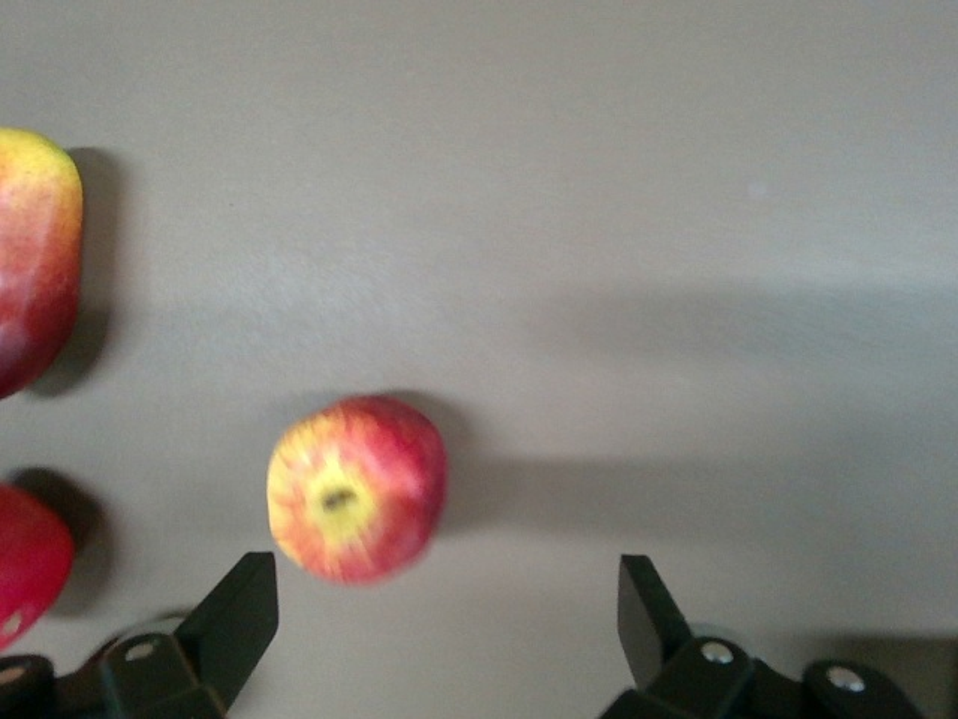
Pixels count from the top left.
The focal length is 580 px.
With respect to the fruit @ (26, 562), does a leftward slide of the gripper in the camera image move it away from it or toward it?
toward it

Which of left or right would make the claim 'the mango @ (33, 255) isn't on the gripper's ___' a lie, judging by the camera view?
left

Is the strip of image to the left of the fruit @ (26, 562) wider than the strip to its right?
no

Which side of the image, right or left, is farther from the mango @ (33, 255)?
right

